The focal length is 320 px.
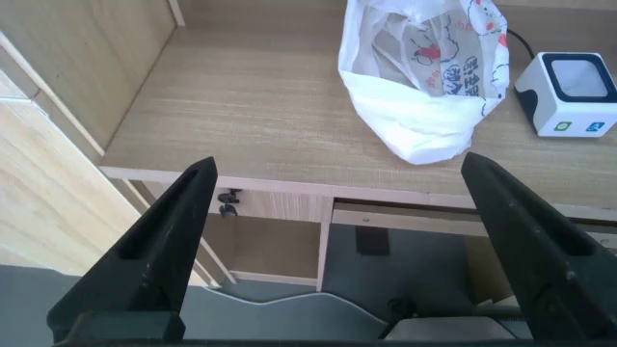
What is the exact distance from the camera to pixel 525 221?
90 mm

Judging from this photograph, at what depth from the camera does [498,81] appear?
0.42m

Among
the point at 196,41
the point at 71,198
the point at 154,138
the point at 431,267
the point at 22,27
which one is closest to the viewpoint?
the point at 22,27

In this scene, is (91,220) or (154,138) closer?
(154,138)

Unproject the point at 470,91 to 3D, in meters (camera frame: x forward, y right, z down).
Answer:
(0.470, 0.244, -0.132)

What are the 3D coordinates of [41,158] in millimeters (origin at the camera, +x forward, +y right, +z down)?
(421, -357, -28)

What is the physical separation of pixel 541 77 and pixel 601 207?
0.19 metres

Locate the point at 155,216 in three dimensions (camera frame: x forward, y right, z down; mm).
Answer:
(96, -46, 11)

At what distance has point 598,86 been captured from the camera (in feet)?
1.42

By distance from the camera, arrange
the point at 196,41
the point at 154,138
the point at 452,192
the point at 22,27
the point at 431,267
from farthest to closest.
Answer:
the point at 431,267 → the point at 196,41 → the point at 154,138 → the point at 452,192 → the point at 22,27

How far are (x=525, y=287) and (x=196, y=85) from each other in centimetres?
51.2

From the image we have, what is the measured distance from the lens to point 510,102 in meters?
0.50

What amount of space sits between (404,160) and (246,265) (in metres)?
0.67

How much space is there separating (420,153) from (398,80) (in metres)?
0.16

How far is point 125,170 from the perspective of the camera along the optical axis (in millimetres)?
419

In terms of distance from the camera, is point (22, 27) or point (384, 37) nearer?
point (22, 27)

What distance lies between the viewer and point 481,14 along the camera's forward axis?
472mm

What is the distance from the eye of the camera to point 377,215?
0.51 metres

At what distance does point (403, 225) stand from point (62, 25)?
1.747 ft

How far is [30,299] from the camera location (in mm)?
1048

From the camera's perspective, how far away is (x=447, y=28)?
0.54m

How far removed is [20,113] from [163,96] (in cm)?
17.8
